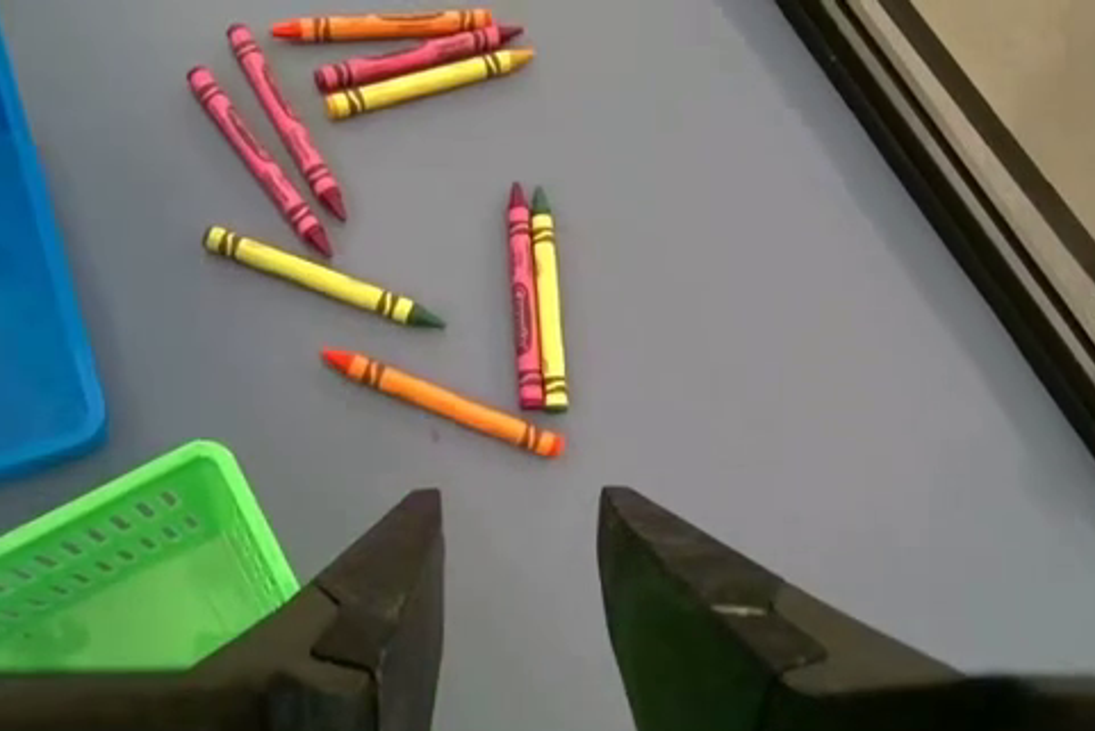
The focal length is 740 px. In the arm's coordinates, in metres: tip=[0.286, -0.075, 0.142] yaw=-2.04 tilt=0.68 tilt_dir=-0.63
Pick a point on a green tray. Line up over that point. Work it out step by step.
Green tray: at (133, 579)
Going straight down, the gripper lands at: (431, 595)
Offset right in the picture ~ -0.096 m
Offset up in the picture ~ 0.004 m
Picture right, in the arm's axes = (cos(yaw), sin(yaw)) = (cos(-2.04), sin(-2.04)) = (-0.452, -0.892)
Picture up, in the arm's axes = (-sin(yaw), cos(yaw)) = (0.892, -0.452)
Move = offset right * picture right + offset up * picture up = -0.096 * (-0.452, -0.892) + 0.004 * (0.892, -0.452) = (0.047, 0.084) m
Target = tip + move = (0.286, -0.075) + (0.047, 0.084) = (0.333, 0.009) m
Length of the move = sqrt(0.047**2 + 0.084**2) = 0.096 m
Lined up to begin with (within 0.02 m)? 0.096 >= 0.02, so no
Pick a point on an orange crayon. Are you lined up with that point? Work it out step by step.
Orange crayon: at (367, 372)
Going straight down, the gripper lands at: (431, 595)
Offset right in the picture ~ -0.024 m
Offset up in the picture ~ 0.074 m
Picture right, in the arm's axes = (cos(yaw), sin(yaw)) = (cos(-2.04), sin(-2.04)) = (-0.452, -0.892)
Picture up, in the arm's axes = (-sin(yaw), cos(yaw)) = (0.892, -0.452)
Move = offset right * picture right + offset up * picture up = -0.024 * (-0.452, -0.892) + 0.074 * (0.892, -0.452) = (0.077, -0.012) m
Target = tip + move = (0.286, -0.075) + (0.077, -0.012) = (0.363, -0.087) m
Length of the move = sqrt(0.077**2 + (-0.012)**2) = 0.078 m
Lined up (within 0.02 m)? 0.078 >= 0.02, so no
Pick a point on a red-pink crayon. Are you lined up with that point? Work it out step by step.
Red-pink crayon: at (206, 87)
Going straight down, the gripper lands at: (431, 595)
Offset right in the picture ~ -0.089 m
Offset up in the picture ~ 0.184 m
Picture right, in the arm's axes = (cos(yaw), sin(yaw)) = (cos(-2.04), sin(-2.04)) = (-0.452, -0.892)
Picture up, in the arm's axes = (-sin(yaw), cos(yaw)) = (0.892, -0.452)
Move = offset right * picture right + offset up * picture up = -0.089 * (-0.452, -0.892) + 0.184 * (0.892, -0.452) = (0.204, -0.004) m
Target = tip + move = (0.286, -0.075) + (0.204, -0.004) = (0.490, -0.079) m
Length of the move = sqrt(0.204**2 + (-0.004)**2) = 0.204 m
Lined up (within 0.02 m)? 0.204 >= 0.02, so no
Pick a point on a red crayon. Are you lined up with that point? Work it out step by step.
Red crayon: at (360, 69)
Going straight down, the gripper lands at: (431, 595)
Offset right in the picture ~ -0.031 m
Offset up in the picture ~ 0.201 m
Picture right, in the arm's axes = (cos(yaw), sin(yaw)) = (cos(-2.04), sin(-2.04)) = (-0.452, -0.892)
Picture up, in the arm's axes = (-sin(yaw), cos(yaw)) = (0.892, -0.452)
Move = offset right * picture right + offset up * picture up = -0.031 * (-0.452, -0.892) + 0.201 * (0.892, -0.452) = (0.193, -0.063) m
Target = tip + move = (0.286, -0.075) + (0.193, -0.063) = (0.479, -0.138) m
Length of the move = sqrt(0.193**2 + (-0.063)**2) = 0.203 m
Lined up (within 0.02 m)? 0.203 >= 0.02, so no
